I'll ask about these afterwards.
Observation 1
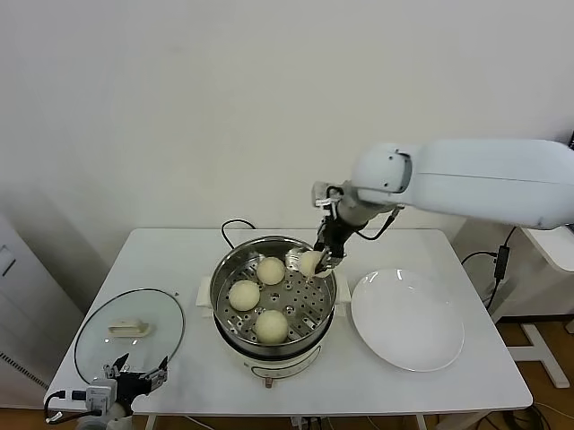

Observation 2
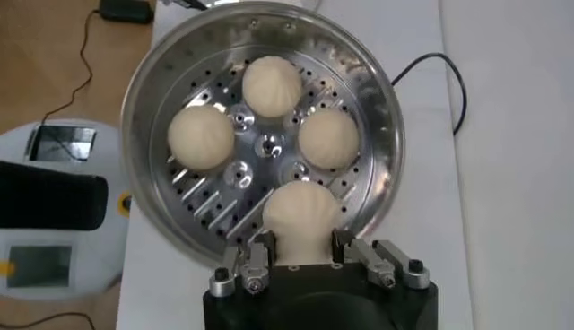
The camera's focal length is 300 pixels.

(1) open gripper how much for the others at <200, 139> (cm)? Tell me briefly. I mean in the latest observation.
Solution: 7.3 centimetres
